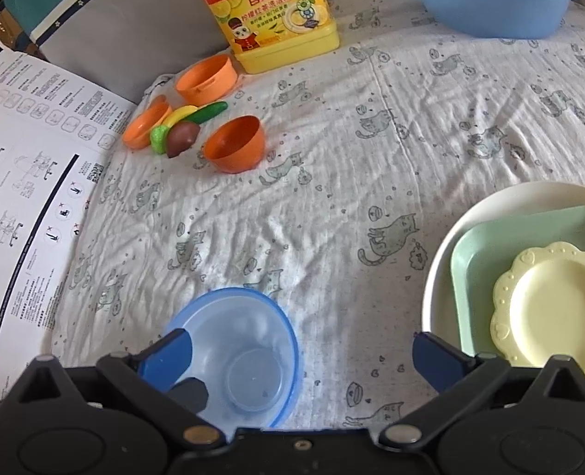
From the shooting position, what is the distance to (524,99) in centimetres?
25.6

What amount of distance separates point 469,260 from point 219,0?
0.409 metres

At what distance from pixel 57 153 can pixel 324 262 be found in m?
0.547

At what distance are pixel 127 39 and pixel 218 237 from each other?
53.8 cm

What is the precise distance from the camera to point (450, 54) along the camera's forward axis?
1.066ft

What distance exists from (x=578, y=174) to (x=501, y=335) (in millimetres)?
156

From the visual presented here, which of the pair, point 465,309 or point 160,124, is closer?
point 465,309

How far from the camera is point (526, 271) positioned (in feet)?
0.570

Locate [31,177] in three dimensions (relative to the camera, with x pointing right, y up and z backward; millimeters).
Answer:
(-450, 107, -459)

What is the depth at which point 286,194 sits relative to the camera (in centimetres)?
30.2

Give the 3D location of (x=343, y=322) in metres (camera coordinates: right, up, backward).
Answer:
(0.033, -0.056, -0.220)

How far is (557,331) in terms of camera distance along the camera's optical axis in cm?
15.1

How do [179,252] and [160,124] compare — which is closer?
[179,252]

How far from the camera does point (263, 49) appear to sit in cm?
41.5

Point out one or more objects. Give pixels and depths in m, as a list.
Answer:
- green square plate [519, 233]: 0.189 m
- white round plate [491, 209]: 0.201 m
- cream scalloped plate [557, 313]: 0.156 m
- yellow detergent jug [265, 7]: 0.360 m

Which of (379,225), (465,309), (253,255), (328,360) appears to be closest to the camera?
(465,309)

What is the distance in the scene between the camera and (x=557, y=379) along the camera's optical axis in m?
0.065

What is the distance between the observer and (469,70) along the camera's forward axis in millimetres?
303
